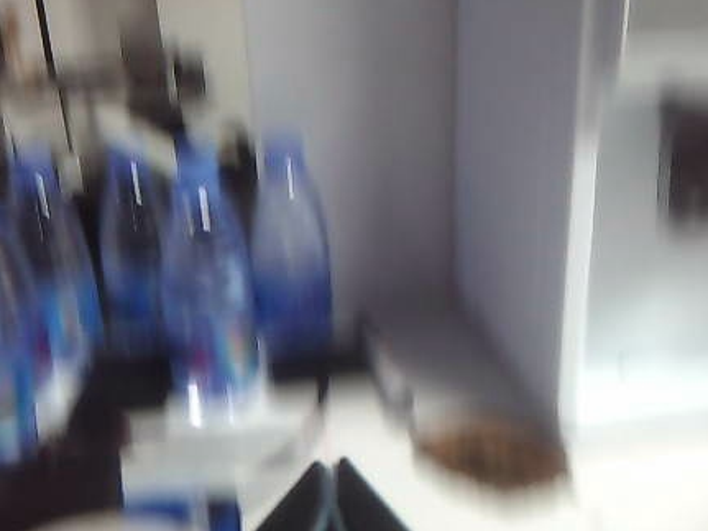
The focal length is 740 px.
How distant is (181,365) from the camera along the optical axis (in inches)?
21.33

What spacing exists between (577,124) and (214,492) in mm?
291

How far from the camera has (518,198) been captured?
502 millimetres

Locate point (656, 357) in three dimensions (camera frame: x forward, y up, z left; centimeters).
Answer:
(51.8, -6.3, -20.7)

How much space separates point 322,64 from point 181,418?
0.304 meters

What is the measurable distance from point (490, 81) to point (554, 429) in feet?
0.804

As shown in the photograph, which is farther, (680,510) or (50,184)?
(50,184)

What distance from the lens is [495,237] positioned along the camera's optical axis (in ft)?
1.839

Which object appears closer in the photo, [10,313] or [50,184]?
[10,313]

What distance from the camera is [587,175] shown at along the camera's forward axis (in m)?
0.414

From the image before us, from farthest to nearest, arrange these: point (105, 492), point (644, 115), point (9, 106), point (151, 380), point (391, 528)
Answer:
point (9, 106), point (151, 380), point (644, 115), point (105, 492), point (391, 528)

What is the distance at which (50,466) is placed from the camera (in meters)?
0.379

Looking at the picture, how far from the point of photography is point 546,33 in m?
0.431

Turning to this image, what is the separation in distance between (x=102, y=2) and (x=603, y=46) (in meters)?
3.609

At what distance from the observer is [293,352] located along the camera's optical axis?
580 millimetres

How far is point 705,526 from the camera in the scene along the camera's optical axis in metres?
0.392

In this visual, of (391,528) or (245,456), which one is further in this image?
(245,456)

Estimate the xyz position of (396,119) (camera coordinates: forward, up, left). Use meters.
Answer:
(0.638, 0.123, -0.036)

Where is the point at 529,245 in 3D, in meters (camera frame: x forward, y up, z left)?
(0.488, 0.013, -0.114)

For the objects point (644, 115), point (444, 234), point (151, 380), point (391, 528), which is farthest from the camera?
point (444, 234)

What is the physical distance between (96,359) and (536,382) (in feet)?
1.110

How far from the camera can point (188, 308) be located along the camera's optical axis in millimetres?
521

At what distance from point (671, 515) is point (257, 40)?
45.1 centimetres
